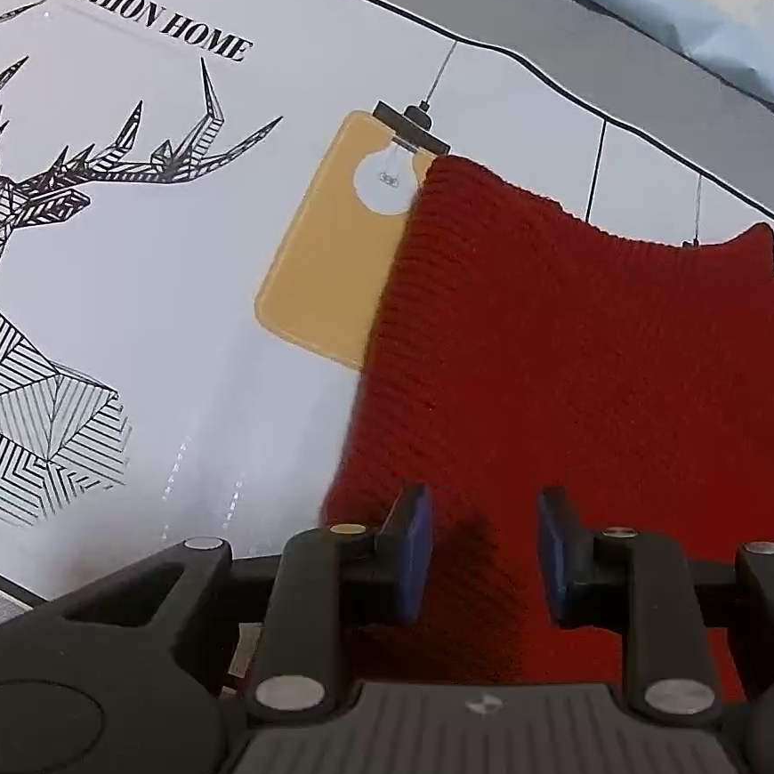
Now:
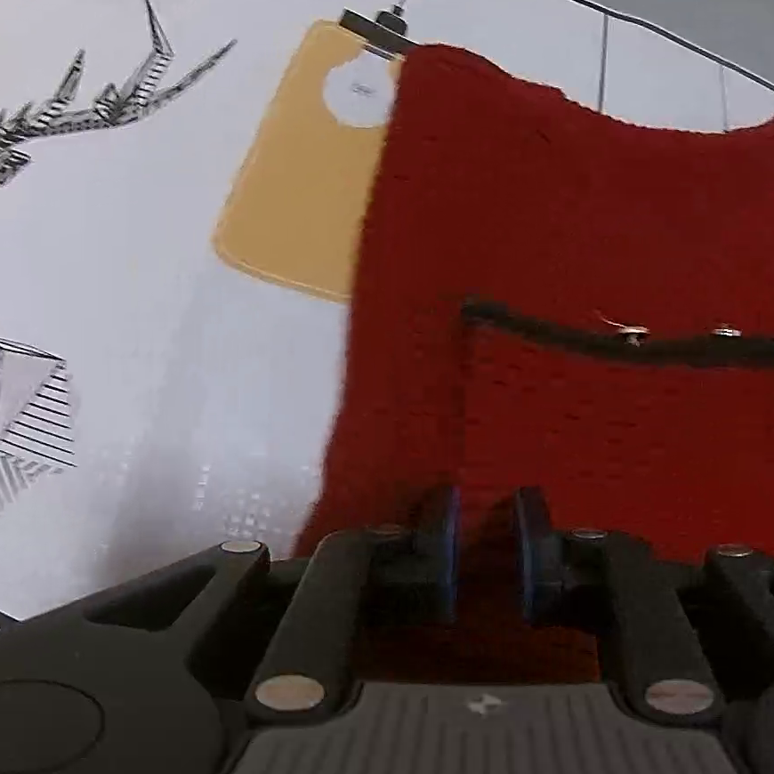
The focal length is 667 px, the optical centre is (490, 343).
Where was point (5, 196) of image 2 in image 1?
[65, 231]
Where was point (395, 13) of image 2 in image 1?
[421, 108]
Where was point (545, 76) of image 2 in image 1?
[545, 187]
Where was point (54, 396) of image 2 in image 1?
[107, 422]
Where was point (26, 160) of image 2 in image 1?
[86, 201]
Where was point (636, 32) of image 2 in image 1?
[629, 139]
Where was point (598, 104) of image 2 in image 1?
[587, 213]
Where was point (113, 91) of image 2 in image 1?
[168, 148]
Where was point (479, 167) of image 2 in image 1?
[483, 269]
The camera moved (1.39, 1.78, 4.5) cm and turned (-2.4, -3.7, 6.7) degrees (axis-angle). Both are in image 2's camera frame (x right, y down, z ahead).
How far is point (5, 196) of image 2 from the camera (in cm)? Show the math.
In image 1: (65, 231)
Lens distortion: too large to triangulate
Depth ~ 18.1 cm
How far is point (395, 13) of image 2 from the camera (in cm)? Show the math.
In image 1: (421, 108)
Lens distortion: too large to triangulate
Depth ~ 25.7 cm
